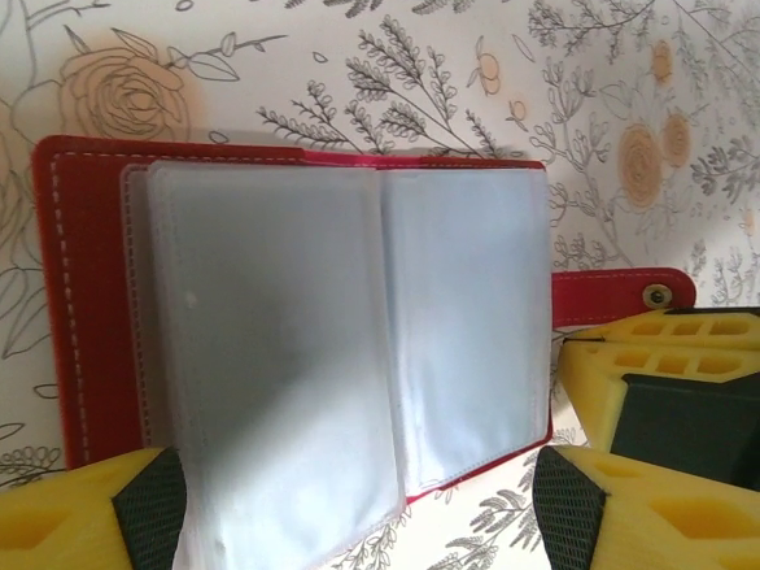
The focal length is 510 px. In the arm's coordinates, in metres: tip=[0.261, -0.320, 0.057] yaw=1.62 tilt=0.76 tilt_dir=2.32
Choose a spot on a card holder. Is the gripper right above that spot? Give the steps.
Card holder: at (92, 299)
Spot straight below the gripper: (280, 432)
Error right in the image ≈ -0.039 m
Error up in the image ≈ 0.033 m
Image right, in the arm's axes = (cos(yaw), sin(yaw)) = (cos(1.62), sin(1.62)) = (-0.049, 0.999)
Image up, in the arm's axes = (-sin(yaw), cos(yaw)) = (-0.999, -0.049)
Move = error right * image right + error up * image up = -0.039 * (-0.049, 0.999) + 0.033 * (-0.999, -0.049) = (-0.031, -0.041) m
Target = tip + move = (0.261, -0.320) + (-0.031, -0.041) = (0.230, -0.361) m
Length of the move = sqrt((-0.031)^2 + (-0.041)^2) = 0.051 m
Lined up (within 0.02 m)? 0.051 >= 0.02, so no
